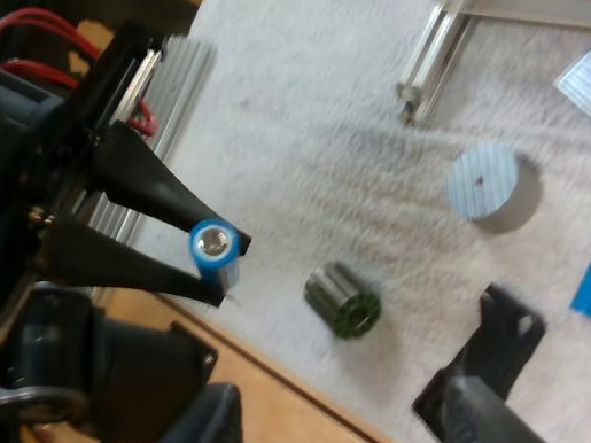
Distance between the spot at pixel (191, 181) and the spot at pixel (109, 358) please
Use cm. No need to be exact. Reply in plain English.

Roughly 23 centimeters.

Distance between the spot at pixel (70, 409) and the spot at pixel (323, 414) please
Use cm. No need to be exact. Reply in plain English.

Roughly 18 centimeters.

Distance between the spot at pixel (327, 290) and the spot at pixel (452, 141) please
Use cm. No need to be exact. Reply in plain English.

Roughly 14 centimeters.

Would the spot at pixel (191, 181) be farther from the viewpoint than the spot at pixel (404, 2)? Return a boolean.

True

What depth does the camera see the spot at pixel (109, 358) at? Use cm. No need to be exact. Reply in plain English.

Somewhere near 53 centimeters.

